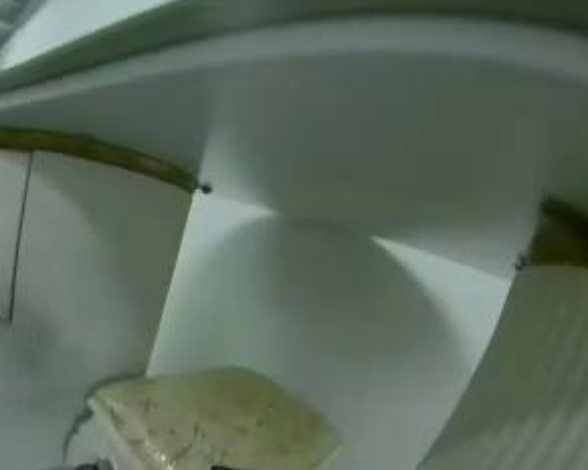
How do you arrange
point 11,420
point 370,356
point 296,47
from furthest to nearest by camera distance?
point 370,356 → point 11,420 → point 296,47

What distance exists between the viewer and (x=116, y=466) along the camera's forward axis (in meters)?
0.267

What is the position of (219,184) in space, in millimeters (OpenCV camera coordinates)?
(-115, -84, 493)

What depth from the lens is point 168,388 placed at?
0.370m

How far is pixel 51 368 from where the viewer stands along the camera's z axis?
29.5 centimetres

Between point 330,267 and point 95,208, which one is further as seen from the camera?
point 330,267

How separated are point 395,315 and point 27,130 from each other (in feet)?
2.006

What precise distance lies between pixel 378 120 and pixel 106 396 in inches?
16.38

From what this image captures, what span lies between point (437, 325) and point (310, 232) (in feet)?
0.931

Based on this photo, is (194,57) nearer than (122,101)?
Yes

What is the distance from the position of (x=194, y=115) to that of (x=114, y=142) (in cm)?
15.7

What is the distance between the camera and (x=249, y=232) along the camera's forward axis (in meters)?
0.692

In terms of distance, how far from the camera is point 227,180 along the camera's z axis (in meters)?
0.446

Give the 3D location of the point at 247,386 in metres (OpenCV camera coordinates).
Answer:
(-0.064, 0.251, 0.472)

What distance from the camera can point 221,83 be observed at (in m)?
0.168

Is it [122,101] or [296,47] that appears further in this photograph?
[122,101]

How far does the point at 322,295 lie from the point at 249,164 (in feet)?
1.141

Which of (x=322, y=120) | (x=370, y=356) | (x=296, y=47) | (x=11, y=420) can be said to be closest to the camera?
(x=296, y=47)

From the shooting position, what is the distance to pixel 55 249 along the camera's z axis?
29.0 cm

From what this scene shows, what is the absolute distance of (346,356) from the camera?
0.563 m

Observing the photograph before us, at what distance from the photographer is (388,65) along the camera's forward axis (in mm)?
128

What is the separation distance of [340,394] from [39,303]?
0.537 m

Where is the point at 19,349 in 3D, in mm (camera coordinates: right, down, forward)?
(-354, 142, 267)
